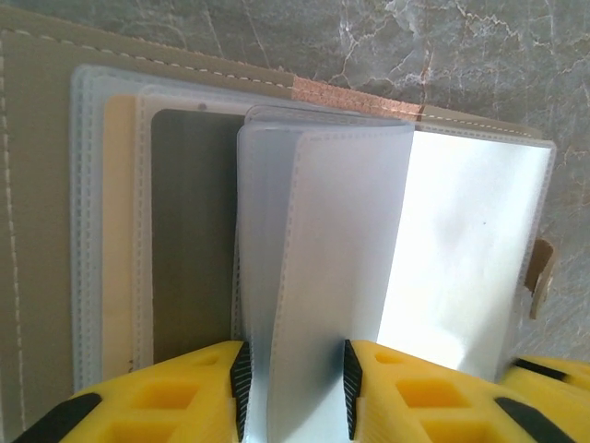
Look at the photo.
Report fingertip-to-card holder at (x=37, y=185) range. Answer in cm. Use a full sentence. Measured from the fingertips, the card holder at (x=37, y=185) is 7.0 cm away.
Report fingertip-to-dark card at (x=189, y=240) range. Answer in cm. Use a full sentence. Measured from the fingertips, the dark card at (x=189, y=240) is 4.0 cm away.
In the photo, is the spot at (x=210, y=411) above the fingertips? No.
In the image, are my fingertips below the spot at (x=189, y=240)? Yes.
